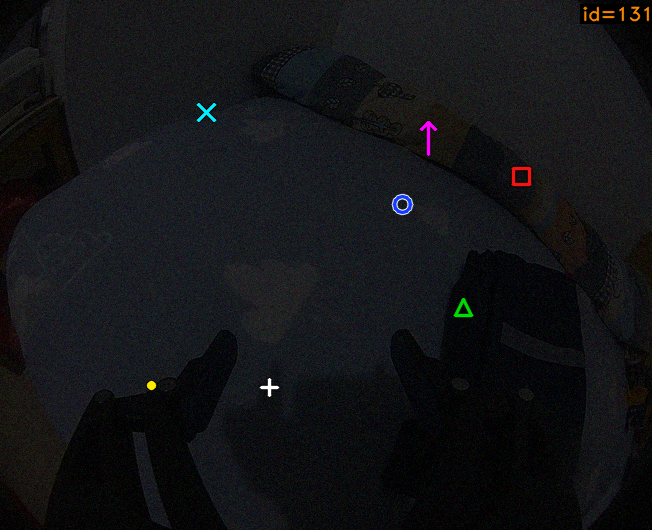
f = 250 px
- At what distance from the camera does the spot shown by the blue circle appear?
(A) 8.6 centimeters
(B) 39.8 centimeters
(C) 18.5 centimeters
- B
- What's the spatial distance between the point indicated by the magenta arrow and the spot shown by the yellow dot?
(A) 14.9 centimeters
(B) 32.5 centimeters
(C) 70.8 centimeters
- C
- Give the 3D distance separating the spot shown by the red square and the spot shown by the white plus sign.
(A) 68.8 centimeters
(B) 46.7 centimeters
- A
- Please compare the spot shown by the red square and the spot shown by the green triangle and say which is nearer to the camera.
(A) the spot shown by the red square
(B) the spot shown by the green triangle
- B
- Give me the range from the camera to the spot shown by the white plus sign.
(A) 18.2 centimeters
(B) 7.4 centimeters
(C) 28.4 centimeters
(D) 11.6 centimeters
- A
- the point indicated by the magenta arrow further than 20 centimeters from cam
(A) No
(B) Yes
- B
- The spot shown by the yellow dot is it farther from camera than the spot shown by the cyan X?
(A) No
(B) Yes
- A
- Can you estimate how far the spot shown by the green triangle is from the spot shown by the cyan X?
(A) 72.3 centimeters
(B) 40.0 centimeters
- A
